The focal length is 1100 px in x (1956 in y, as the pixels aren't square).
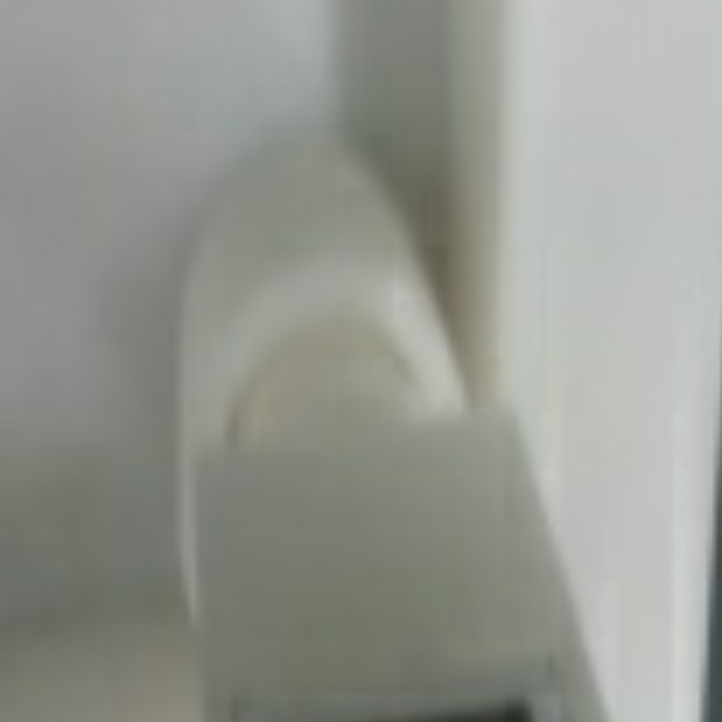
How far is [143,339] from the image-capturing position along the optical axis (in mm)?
138

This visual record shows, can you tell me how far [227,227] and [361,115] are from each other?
18 mm

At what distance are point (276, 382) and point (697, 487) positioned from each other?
48 millimetres

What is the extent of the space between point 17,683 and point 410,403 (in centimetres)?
5.8

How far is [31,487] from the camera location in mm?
139

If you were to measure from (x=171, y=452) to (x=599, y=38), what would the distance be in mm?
61

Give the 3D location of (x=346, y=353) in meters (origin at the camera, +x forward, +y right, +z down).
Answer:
(0.115, -0.001, 0.000)

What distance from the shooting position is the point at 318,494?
0.095 meters

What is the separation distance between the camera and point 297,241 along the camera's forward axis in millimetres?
125

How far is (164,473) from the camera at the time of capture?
0.463 ft

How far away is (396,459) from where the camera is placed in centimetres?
9.7

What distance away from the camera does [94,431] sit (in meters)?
0.139

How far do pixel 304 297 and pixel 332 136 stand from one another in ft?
0.072

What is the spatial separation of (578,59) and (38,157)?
0.064 meters

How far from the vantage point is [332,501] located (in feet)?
0.310

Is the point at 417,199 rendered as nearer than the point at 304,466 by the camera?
No

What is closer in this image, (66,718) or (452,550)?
(452,550)

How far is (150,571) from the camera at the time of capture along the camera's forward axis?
0.144m

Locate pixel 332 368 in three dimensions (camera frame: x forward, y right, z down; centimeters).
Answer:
(11.4, -0.3, 0.0)

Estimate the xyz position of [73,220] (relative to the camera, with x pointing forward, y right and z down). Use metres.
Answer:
(0.134, -0.035, -0.010)

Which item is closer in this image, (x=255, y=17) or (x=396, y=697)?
(x=396, y=697)
